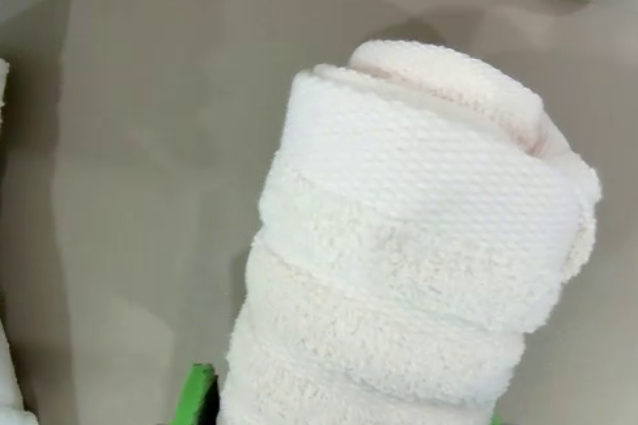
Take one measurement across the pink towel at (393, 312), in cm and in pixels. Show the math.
Actual size ≈ 6.0 cm
Edge pixels: (246, 282), (524, 339)
Size in the image = √((524 - 246)² + (339 - 282)²) = 284 px
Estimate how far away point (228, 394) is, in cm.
10.6
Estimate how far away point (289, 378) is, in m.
0.093
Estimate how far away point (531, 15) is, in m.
0.127
